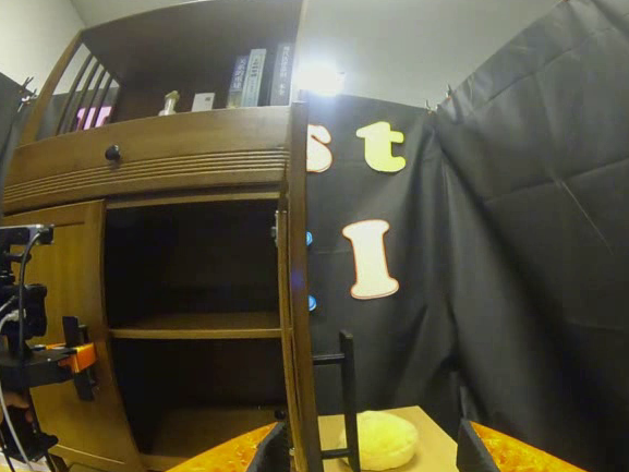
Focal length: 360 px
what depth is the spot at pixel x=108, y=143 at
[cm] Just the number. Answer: 49.9
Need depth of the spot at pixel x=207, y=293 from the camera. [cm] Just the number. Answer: 81.8
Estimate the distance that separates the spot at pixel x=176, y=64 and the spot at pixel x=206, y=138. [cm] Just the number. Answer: 55.9
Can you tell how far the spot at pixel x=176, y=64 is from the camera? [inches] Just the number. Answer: 32.9
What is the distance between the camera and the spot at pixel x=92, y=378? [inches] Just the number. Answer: 16.5
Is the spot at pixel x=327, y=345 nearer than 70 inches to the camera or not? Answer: yes
